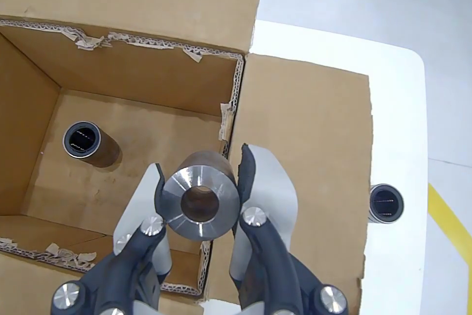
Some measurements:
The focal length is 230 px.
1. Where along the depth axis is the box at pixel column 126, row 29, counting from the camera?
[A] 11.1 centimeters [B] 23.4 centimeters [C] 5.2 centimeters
B
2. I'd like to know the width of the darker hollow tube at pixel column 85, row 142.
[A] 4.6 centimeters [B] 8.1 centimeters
A
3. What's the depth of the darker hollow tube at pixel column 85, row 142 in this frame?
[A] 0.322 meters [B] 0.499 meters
A
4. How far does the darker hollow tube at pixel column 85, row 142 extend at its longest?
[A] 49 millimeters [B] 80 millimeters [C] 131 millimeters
B
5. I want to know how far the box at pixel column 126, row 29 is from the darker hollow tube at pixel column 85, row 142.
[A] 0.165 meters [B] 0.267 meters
A
